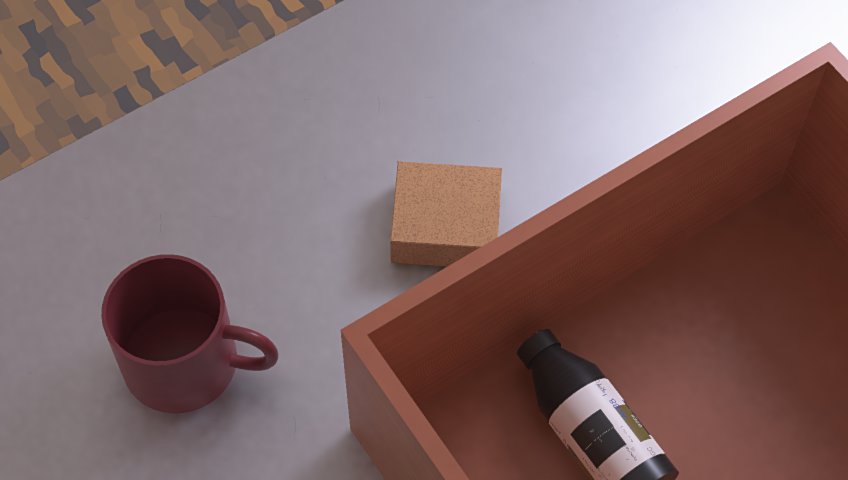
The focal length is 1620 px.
Q: How far is the spot at x=678, y=315 away from the bottle at x=591, y=415?
A: roughly 0.4 ft
Q: Distance of the spot at x=678, y=315 from the lens?
A: roughly 4.0 ft
Q: How much distance separates the camera from the bottle at x=591, y=415?
A: roughly 3.7 ft
Q: What's the camera depth reading for the spot at x=426, y=324?
A: roughly 3.5 ft
Q: From this vantage point, how far off is the mug at x=173, y=326?
A: roughly 3.9 ft
Q: What depth would a depth sensor at the camera report for the box at x=443, y=212?
A: roughly 4.0 ft
Q: Quick one: depth of the spot at x=576, y=254?
A: roughly 3.7 ft
Q: Quick one: depth of the spot at x=633, y=61?
A: roughly 4.3 ft
